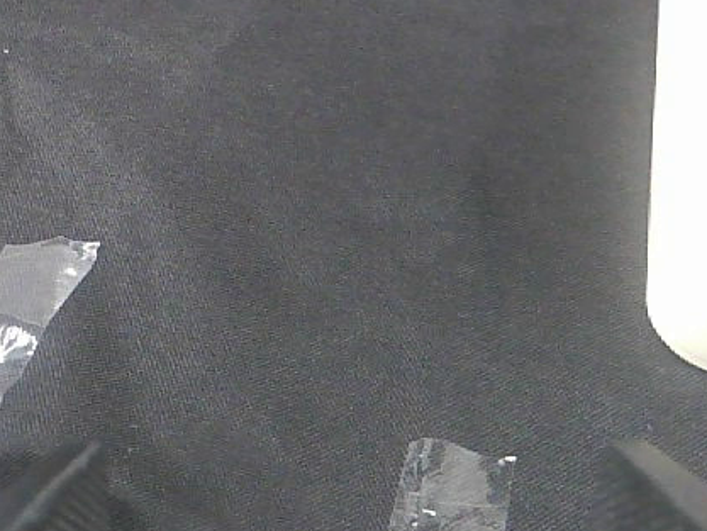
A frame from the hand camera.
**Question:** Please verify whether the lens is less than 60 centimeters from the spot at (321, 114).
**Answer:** yep

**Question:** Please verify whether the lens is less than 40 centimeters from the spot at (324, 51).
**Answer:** nope

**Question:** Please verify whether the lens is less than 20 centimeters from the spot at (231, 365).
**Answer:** nope

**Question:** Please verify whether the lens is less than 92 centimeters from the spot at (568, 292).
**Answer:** yep

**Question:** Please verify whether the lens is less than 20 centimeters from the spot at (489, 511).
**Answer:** nope

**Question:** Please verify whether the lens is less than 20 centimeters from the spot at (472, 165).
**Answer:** nope

